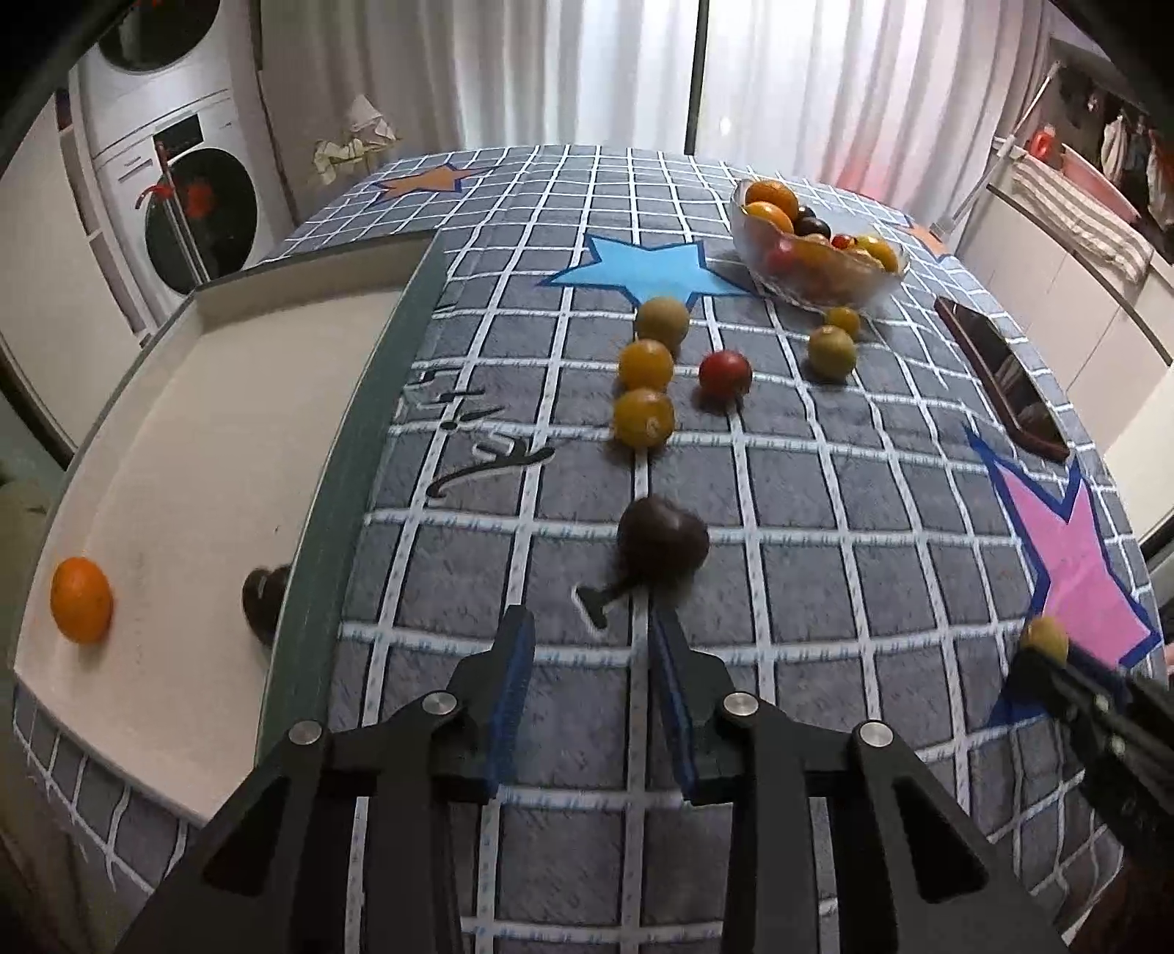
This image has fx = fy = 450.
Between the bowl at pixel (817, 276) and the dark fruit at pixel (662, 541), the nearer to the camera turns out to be the dark fruit.
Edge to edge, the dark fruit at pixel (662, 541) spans 27 millimeters.
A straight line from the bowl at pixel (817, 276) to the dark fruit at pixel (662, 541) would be 190 millimeters long.
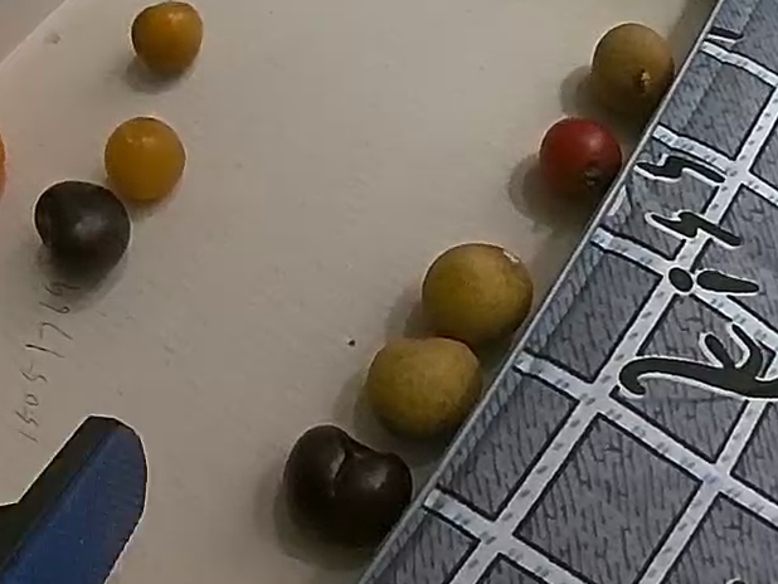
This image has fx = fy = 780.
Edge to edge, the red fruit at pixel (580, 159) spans 22 millimeters.
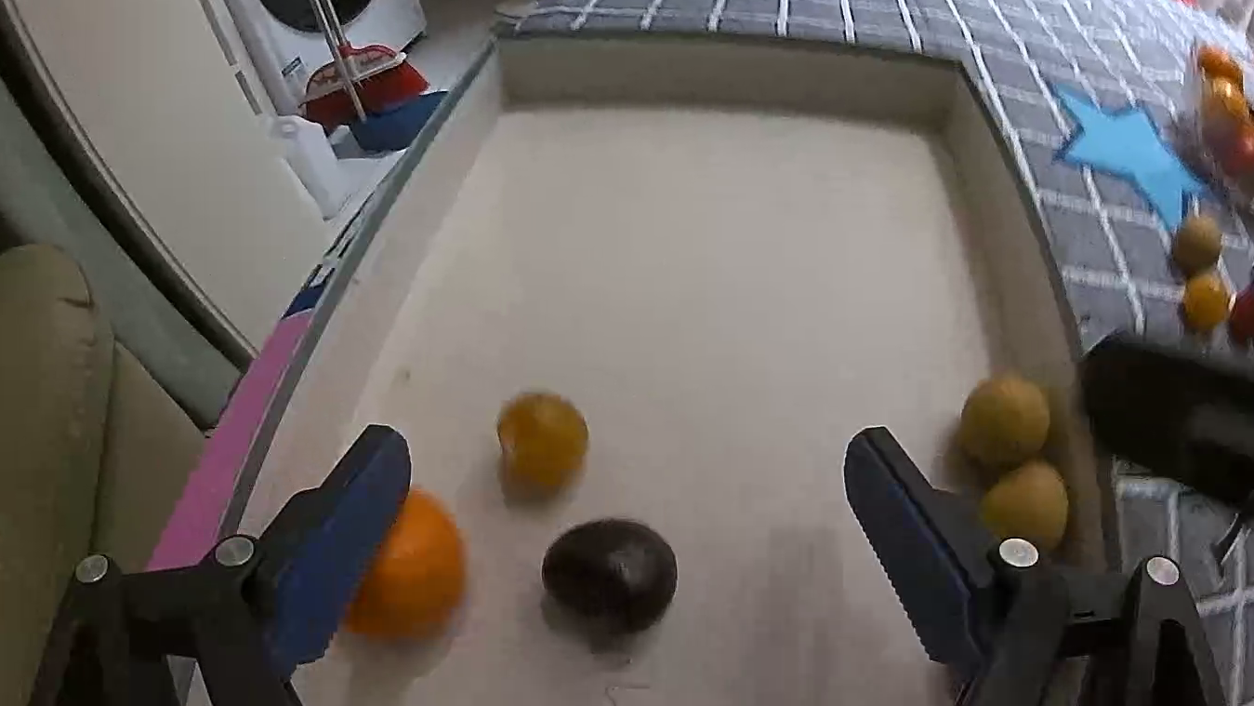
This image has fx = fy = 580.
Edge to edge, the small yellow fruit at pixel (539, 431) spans 21 millimeters.
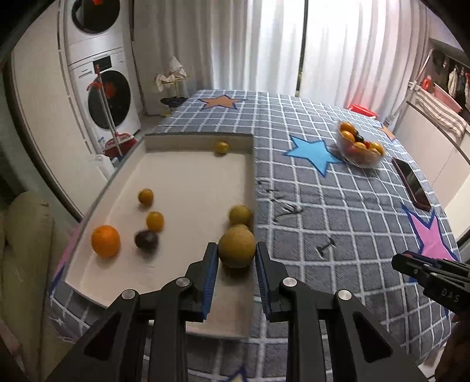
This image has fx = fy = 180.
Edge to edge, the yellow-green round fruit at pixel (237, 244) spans 23 millimeters.
